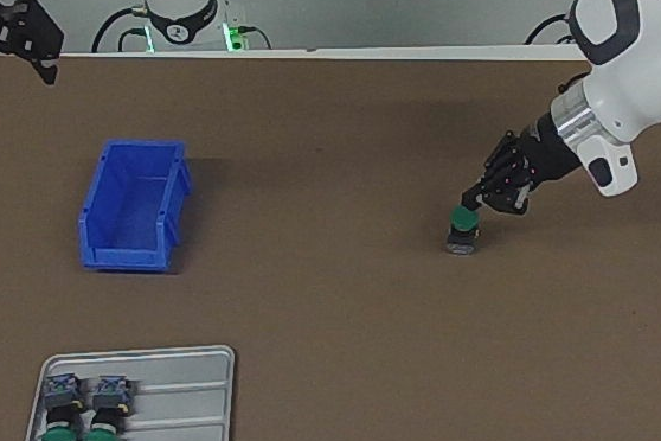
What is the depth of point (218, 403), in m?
0.89
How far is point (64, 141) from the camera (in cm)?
112.5
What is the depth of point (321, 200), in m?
1.07
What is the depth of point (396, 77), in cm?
122.0
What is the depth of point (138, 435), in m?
0.86
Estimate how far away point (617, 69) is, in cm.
75.7
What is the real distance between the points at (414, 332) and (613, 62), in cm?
42.2
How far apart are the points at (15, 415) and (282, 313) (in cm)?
33.5
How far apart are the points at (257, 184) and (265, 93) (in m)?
0.19
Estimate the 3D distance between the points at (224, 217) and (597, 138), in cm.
54.7
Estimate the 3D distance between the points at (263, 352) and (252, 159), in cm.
32.1
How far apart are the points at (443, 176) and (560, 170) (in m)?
0.29
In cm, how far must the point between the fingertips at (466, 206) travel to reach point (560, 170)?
15.5
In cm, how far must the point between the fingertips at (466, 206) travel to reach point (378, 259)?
15.5
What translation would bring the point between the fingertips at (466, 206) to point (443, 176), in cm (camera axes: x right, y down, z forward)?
-2.2, -4.5, 15.8
